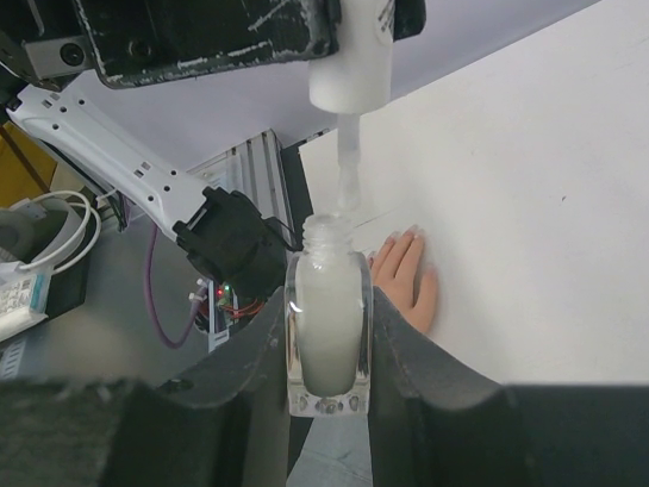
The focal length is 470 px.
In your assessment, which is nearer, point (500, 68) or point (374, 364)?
point (374, 364)

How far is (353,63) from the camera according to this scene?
0.277 feet

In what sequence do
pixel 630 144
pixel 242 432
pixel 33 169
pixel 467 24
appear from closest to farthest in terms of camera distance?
pixel 242 432
pixel 630 144
pixel 467 24
pixel 33 169

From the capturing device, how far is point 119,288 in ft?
2.30

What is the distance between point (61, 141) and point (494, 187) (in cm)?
45.5

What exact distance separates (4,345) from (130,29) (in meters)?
0.80

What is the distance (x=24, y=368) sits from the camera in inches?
27.02

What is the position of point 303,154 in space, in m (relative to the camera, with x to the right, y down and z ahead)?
(-0.033, -0.138, 0.722)

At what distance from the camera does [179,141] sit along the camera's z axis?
30.69 inches

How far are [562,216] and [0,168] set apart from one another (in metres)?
2.95

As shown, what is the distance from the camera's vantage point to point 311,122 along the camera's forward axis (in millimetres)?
799

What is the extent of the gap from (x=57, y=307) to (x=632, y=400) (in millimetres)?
803

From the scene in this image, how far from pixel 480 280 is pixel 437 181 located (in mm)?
155

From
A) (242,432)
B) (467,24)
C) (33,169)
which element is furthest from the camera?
(33,169)

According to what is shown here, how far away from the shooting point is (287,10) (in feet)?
0.26

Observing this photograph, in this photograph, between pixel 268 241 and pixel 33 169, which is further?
pixel 33 169

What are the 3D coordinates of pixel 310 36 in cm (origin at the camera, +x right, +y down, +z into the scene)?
(-0.2, -3.5, 7.8)

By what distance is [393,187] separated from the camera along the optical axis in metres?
0.60

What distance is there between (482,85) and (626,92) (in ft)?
0.59

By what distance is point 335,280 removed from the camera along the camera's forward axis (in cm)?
11.0

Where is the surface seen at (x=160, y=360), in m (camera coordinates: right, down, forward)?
(-0.205, 0.146, 0.583)

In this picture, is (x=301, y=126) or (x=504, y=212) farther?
(x=301, y=126)

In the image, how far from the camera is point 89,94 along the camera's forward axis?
27.30 inches
